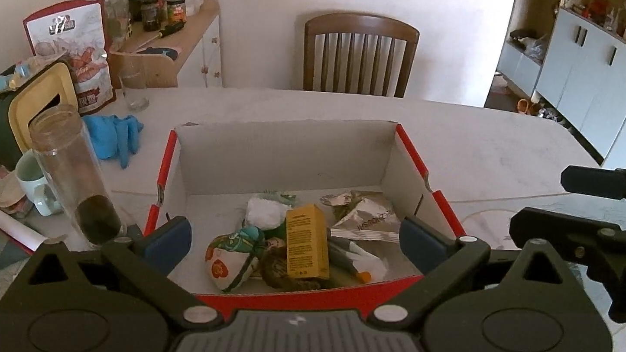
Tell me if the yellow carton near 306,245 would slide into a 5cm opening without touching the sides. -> Yep.
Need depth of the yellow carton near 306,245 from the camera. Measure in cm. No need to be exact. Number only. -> 26
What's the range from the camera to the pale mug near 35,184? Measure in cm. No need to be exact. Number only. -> 27
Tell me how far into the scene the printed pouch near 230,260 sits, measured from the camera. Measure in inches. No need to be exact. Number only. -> 10
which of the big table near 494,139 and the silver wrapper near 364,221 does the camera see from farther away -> big table
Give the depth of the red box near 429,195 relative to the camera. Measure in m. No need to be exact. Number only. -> 0.28
